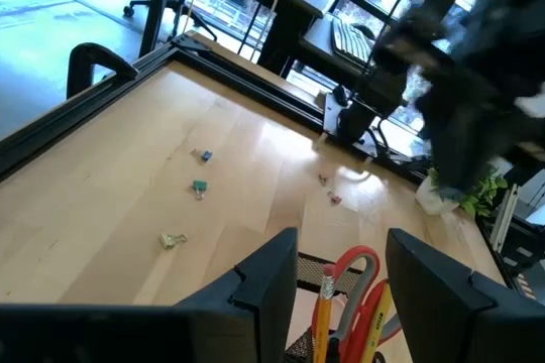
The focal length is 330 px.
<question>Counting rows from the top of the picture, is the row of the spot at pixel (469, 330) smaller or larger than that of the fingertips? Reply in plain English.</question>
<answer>The row number is larger for the spot at pixel (469, 330).</answer>
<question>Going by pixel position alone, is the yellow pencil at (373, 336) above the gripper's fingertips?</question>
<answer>No.</answer>
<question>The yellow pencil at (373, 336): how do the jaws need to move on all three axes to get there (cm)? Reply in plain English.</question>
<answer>Roughly 3.0 cm right, 11.2 cm down and 7.1 cm forward.</answer>
